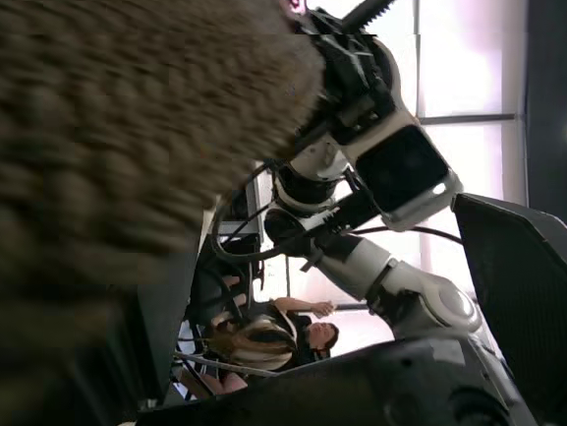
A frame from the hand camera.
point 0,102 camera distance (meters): 0.061
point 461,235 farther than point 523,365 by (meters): 0.025
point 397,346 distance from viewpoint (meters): 0.075
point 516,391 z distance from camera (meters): 0.084
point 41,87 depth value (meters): 0.066
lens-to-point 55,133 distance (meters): 0.063
